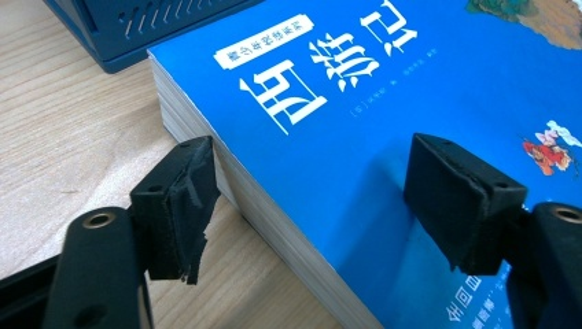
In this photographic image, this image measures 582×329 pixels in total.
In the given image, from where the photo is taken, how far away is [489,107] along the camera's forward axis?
130 mm

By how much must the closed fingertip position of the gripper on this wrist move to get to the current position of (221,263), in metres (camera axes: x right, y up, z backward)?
(-0.037, -0.037, -0.004)

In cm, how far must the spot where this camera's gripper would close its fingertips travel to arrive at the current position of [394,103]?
3.9

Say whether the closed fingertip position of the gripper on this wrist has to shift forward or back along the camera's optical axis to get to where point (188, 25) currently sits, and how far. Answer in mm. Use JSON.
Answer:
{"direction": "forward", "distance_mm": 38}

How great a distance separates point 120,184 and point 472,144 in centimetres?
13.8

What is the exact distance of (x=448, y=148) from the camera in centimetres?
8.2

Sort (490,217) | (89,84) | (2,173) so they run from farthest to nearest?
(89,84)
(2,173)
(490,217)

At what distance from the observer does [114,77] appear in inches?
5.48

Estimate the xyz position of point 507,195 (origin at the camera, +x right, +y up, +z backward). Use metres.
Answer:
(0.046, -0.007, -0.064)

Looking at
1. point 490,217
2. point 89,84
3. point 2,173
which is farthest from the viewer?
point 89,84

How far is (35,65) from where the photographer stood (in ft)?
0.436

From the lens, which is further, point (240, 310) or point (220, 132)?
point (240, 310)

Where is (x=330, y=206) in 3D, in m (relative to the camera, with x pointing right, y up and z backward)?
(0.012, -0.013, -0.090)

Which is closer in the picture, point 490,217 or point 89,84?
point 490,217

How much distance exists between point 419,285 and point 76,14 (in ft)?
0.512

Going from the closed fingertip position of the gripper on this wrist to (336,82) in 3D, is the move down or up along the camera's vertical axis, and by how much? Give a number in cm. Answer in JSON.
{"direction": "up", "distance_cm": 3.2}

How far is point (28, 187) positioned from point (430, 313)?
14.6cm

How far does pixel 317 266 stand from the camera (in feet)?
0.301

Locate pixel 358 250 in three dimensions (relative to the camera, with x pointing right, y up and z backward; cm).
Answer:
(2.0, -2.5, -8.7)

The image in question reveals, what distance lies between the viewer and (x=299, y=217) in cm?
8.6

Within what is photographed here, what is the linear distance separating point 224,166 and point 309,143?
2.8cm

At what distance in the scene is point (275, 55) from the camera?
104 mm

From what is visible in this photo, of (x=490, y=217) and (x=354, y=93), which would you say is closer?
(x=490, y=217)

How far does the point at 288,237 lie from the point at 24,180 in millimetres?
104

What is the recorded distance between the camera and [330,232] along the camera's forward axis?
8.7 centimetres

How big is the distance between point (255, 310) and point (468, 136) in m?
0.105

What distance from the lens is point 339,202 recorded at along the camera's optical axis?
0.300 feet
